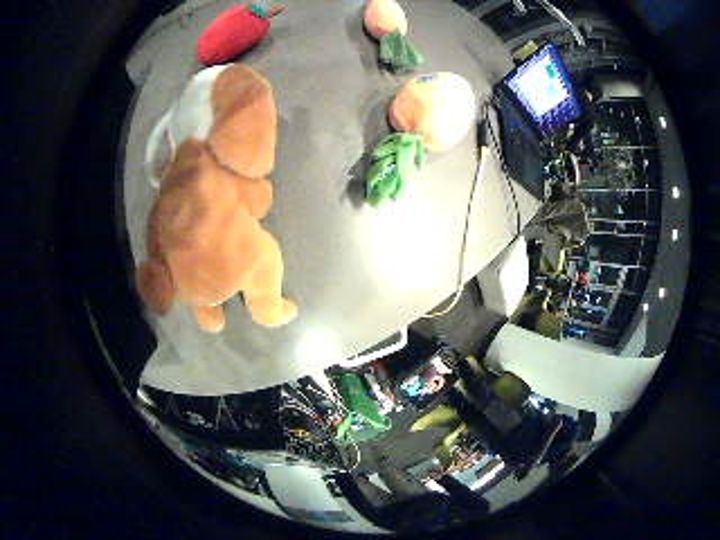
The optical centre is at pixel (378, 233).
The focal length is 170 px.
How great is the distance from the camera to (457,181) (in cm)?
24.1

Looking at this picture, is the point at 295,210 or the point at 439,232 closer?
the point at 295,210

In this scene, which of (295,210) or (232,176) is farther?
(295,210)

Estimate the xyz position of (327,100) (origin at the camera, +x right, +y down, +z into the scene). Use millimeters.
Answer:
(-59, -135, 151)

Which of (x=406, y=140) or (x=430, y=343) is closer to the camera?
(x=406, y=140)

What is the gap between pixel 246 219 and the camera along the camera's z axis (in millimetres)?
79

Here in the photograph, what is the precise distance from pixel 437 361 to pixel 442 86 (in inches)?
52.86

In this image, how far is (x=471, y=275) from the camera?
0.872 feet

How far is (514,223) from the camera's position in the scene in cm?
34.2

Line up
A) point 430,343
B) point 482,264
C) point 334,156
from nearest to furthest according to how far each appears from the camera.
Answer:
point 334,156 → point 482,264 → point 430,343

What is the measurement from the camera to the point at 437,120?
0.131 m

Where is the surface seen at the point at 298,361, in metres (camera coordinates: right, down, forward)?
(-0.094, 0.154, 0.144)

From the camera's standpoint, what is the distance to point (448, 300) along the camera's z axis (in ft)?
3.921

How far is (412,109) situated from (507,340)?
7.719 feet

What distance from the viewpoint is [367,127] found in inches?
6.83

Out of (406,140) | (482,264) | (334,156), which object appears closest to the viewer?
(406,140)

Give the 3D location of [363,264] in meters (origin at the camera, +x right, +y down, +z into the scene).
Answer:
(-0.019, 0.042, 0.177)

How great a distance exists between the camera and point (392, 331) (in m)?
0.197

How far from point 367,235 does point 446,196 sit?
0.425 ft

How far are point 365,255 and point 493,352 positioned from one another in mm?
2282

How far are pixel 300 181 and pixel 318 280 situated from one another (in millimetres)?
97

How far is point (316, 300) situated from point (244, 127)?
15.7 cm

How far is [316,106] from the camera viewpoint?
14.7cm
